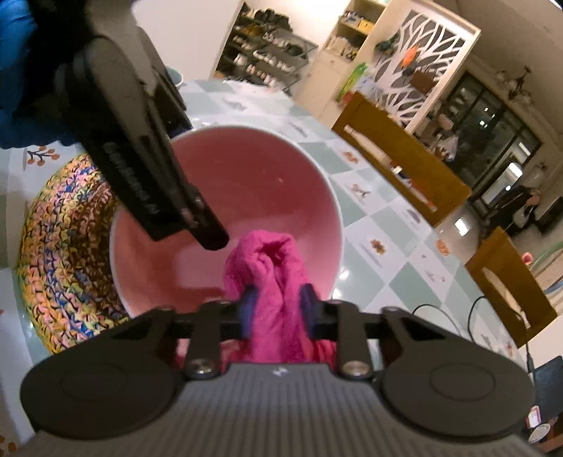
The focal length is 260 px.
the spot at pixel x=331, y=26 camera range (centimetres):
198.7
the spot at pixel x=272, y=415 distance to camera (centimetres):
4.0
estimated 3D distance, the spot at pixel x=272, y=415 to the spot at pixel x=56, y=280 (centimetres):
21.2
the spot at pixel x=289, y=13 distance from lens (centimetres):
217.0
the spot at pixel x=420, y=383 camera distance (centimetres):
4.4
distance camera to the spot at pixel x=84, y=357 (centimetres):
4.7
